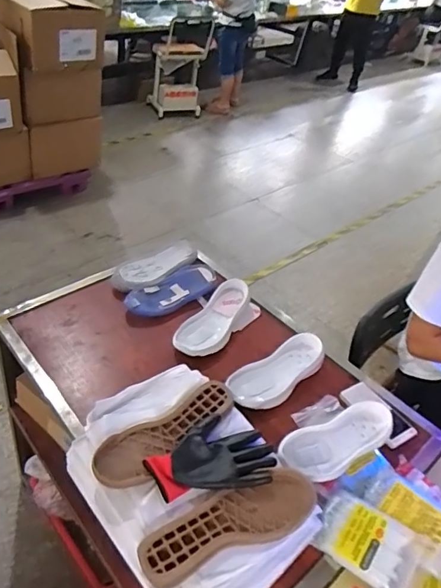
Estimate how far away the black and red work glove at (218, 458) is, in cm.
76.8
